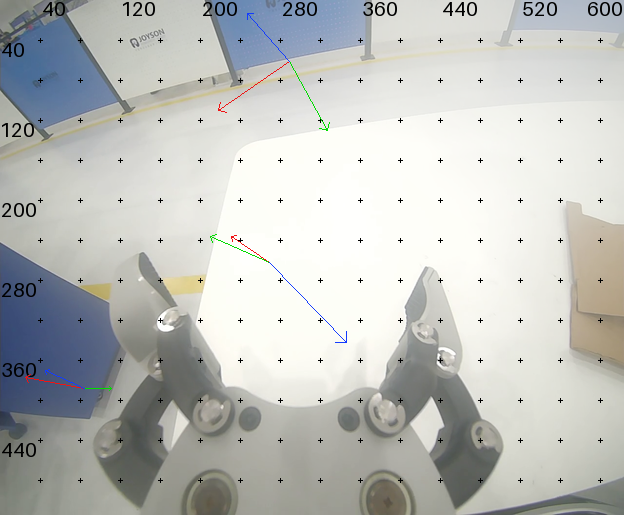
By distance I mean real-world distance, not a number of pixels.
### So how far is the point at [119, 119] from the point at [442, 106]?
3.64 metres

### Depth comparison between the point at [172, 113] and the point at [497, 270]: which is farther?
the point at [172, 113]

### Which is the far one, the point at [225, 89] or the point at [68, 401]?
the point at [225, 89]

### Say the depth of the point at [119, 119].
2.82 metres

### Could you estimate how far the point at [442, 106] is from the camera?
1.71 metres

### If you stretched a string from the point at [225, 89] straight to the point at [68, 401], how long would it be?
3.15 metres

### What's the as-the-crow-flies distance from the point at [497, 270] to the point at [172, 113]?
3.28 metres

